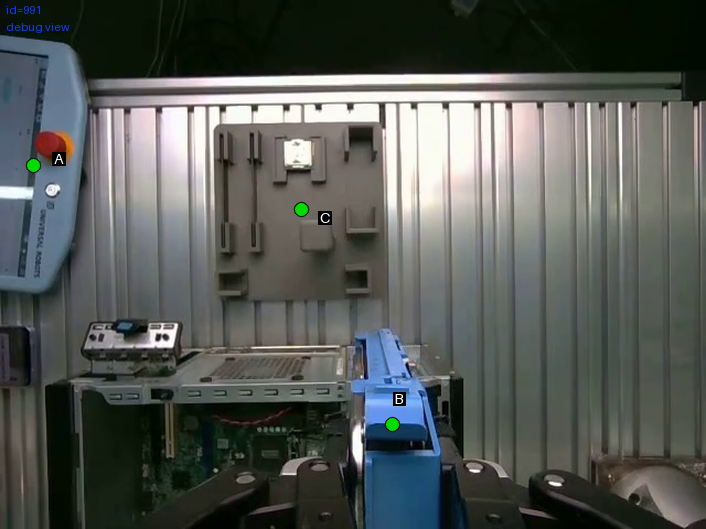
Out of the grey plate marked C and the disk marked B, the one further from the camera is the grey plate.
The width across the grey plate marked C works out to 20.6 cm.
